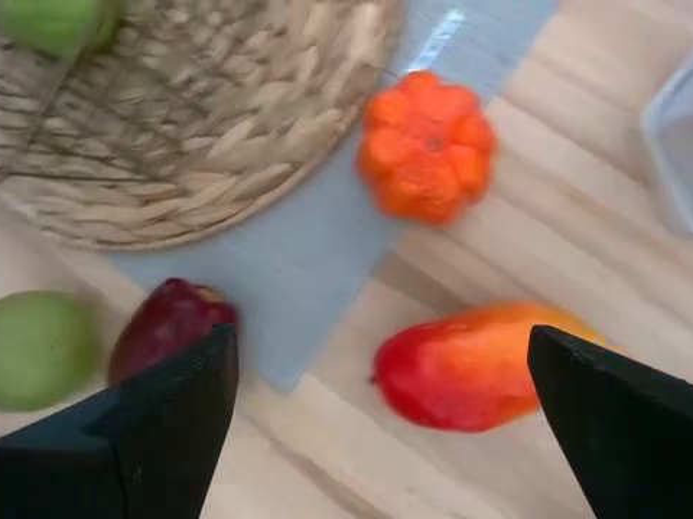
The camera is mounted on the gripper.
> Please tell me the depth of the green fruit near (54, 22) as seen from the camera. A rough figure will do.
Roughly 0.26m
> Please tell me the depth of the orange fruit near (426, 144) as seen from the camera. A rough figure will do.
Roughly 0.23m
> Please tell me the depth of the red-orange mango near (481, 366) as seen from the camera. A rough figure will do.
Roughly 0.23m
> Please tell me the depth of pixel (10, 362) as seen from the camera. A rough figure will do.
Roughly 0.26m
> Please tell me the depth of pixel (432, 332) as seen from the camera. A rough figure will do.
Roughly 0.25m
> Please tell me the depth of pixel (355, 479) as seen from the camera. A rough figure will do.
Roughly 0.29m
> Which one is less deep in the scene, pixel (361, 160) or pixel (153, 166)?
Pixel (361, 160)
